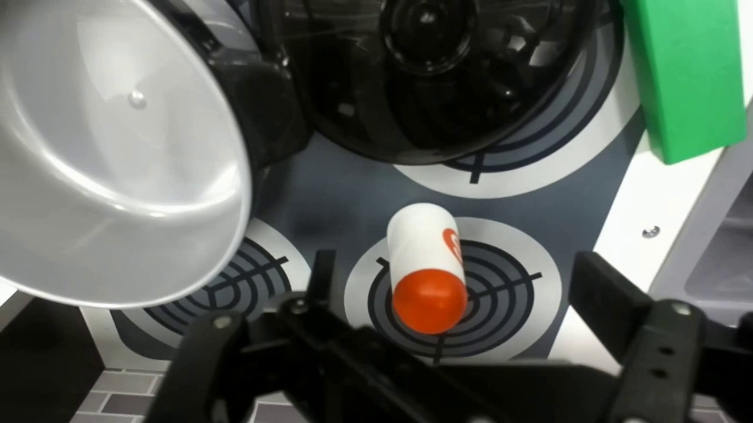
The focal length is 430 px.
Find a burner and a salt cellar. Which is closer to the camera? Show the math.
Burner: pixel (499, 309), depth ≈ 24.6 cm
Salt cellar: pixel (427, 267), depth ≈ 17.2 cm
Depths: 17.2 < 24.6
Answer: salt cellar
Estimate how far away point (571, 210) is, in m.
0.21
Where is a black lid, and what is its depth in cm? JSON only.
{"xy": [429, 87], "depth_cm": 16.4}
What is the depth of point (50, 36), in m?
0.17
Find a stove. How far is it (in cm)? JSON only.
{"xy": [329, 200], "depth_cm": 20.9}
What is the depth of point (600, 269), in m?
0.14
